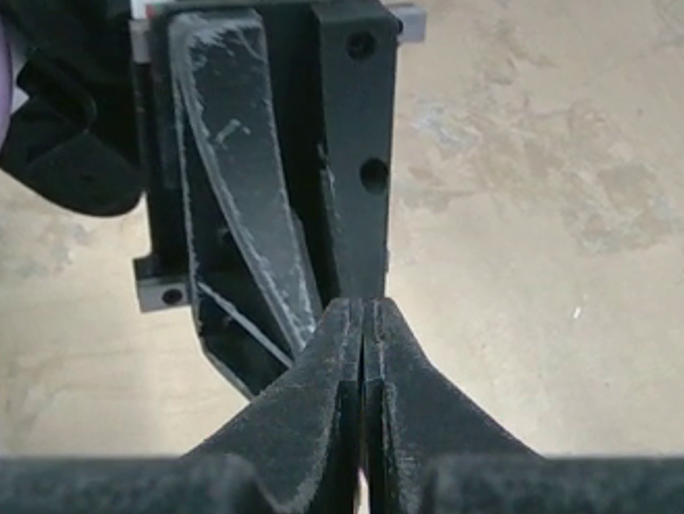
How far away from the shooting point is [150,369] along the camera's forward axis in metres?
0.540

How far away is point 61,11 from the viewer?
26.2cm

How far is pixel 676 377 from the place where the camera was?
508 millimetres

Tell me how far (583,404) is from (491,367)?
61 millimetres

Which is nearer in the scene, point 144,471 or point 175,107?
point 144,471

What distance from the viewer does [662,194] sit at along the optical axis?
0.589m

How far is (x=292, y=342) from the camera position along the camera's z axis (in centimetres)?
19.5

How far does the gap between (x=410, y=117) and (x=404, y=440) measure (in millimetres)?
583

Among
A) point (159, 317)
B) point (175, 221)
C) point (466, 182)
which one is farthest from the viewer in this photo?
point (466, 182)

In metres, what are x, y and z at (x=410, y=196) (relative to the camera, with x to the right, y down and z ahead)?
(0.051, -0.045, 0.605)

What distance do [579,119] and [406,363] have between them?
0.569 meters

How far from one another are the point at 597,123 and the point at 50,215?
1.400 feet

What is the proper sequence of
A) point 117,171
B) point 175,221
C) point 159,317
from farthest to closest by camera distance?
1. point 159,317
2. point 117,171
3. point 175,221

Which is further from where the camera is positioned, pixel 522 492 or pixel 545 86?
pixel 545 86

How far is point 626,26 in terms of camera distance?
0.695m

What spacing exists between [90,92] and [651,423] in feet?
1.239

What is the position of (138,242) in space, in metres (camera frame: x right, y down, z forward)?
(-0.148, -0.011, 0.599)

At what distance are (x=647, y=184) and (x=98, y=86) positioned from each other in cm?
43.4

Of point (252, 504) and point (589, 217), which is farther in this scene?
point (589, 217)

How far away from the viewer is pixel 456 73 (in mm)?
674

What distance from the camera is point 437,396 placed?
0.097 metres

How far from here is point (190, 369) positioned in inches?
21.16

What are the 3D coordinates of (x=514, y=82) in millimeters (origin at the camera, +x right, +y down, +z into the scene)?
(143, -144, 665)
